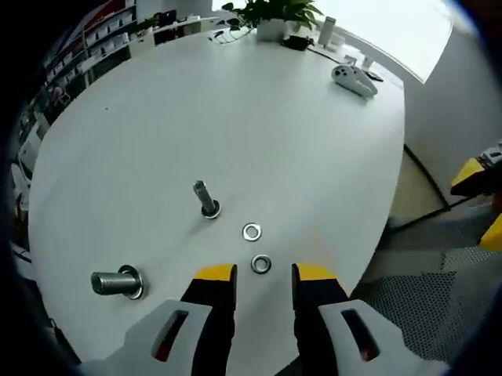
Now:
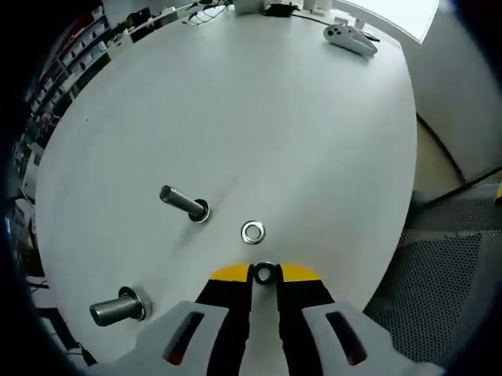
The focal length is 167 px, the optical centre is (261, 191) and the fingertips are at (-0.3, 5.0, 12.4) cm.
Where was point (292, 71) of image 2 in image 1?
[299, 105]
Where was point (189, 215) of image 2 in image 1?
[202, 209]
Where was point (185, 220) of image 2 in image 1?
[197, 213]
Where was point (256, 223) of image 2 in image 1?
[255, 225]
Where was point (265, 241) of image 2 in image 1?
[261, 240]
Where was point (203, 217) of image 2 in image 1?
[213, 214]
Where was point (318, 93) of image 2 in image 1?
[318, 128]
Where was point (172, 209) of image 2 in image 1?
[190, 201]
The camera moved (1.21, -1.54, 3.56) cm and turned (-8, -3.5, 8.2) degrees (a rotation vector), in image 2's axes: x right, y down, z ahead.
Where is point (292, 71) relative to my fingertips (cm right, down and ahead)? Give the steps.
In image 1: (299, 105)
Lens distortion: too large to triangulate
Depth: about 20.1 cm
Right of the camera: about 4.7 cm
Down from the camera: about -18.2 cm
Offset = (right, down, depth) - fingertips = (4.7, -18.2, 20.1) - (-0.3, 5.0, 12.4) = (5.0, -23.2, 7.7) cm
Would the fingertips close on that exact spot? no
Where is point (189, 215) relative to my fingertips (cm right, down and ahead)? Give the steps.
In image 1: (202, 209)
Lens distortion: too large to triangulate
Depth: about 13.0 cm
Right of the camera: about -6.1 cm
Down from the camera: about 2.0 cm
Offset = (right, down, depth) - fingertips = (-6.1, 2.0, 13.0) - (-0.3, 5.0, 12.4) = (-5.8, -3.0, 0.6) cm
Would the fingertips close on that exact spot? no
